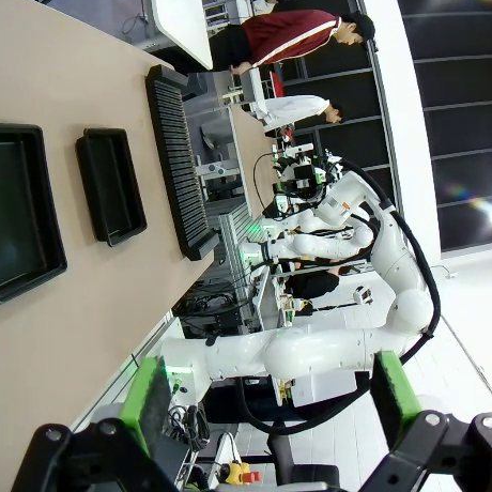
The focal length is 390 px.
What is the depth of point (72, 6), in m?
1.59
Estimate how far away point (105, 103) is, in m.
0.70
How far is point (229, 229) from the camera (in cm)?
188.4
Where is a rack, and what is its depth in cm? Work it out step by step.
Location: (180, 160)
Edge pixels: (159, 66), (200, 258)
Span in the image = √((200 - 159)² + (258 - 66)²) = 196 px
True span ≈ 49.2 cm
Depth = focal length · true span / span in the image = 390 · 49.2 / 196 = 97.9 cm
